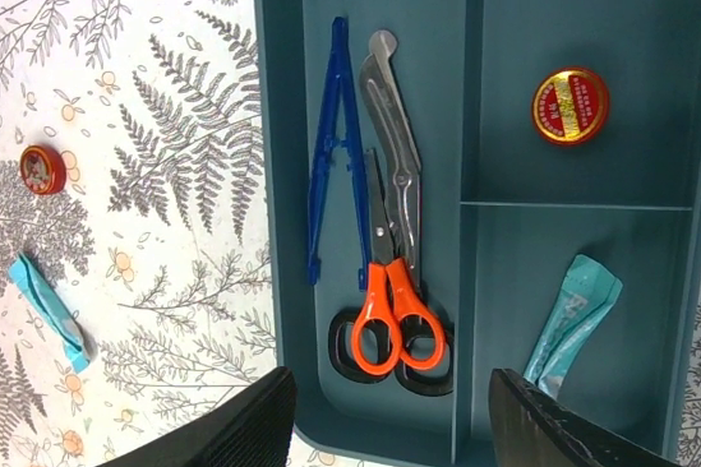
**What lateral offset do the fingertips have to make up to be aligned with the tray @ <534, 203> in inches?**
right 1.9 inches

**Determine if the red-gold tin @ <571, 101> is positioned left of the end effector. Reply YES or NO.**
NO

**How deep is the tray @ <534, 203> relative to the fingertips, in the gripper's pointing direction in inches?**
approx. 2.6 inches

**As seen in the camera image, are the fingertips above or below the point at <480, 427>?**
above

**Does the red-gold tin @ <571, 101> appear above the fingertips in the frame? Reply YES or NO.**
YES

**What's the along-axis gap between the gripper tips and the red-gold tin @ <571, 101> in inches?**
approx. 3.7 inches

